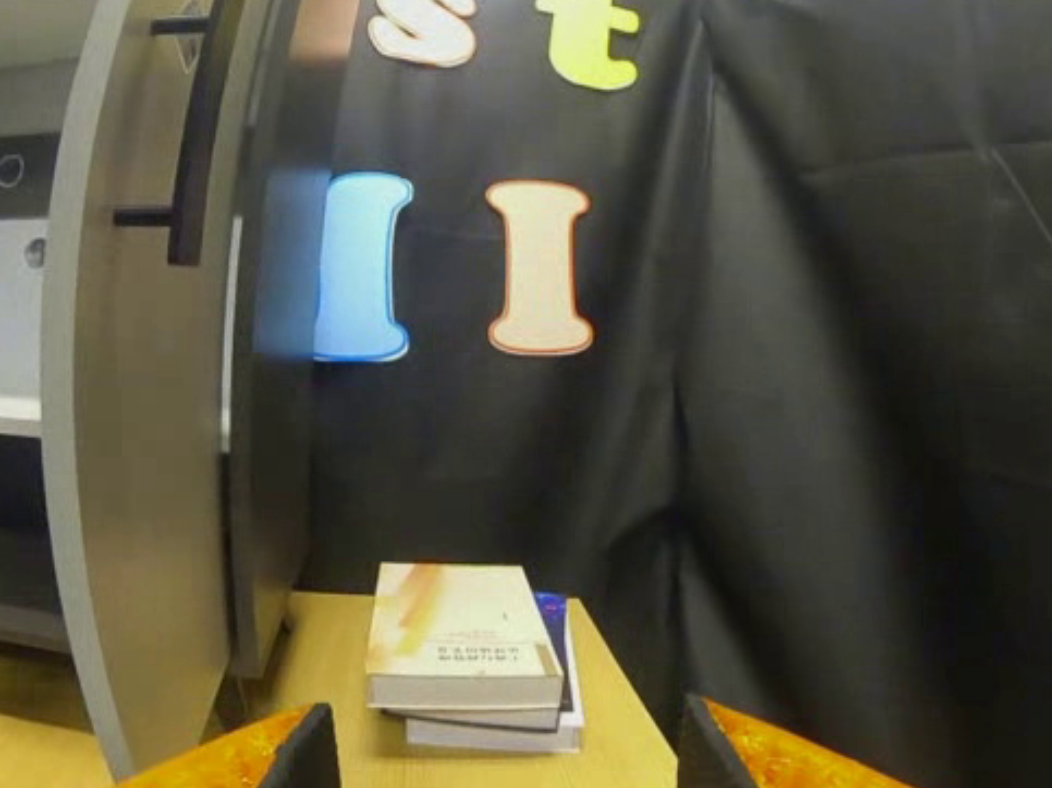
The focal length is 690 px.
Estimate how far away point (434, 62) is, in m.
1.01
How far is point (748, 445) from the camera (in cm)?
99.2
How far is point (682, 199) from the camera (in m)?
1.15
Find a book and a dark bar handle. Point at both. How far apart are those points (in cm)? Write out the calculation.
Book: at (462, 647), depth: about 64.0 cm
Dark bar handle: at (218, 20), depth: about 22.5 cm
Gap across the image: about 44.7 cm
Depth gap = 64.0 - 22.5 = 41.5 cm
Distance = sqrt(gap across the image^2 + depth gap^2) = sqrt(44.7^2 + 41.5^2) = 61.0 cm
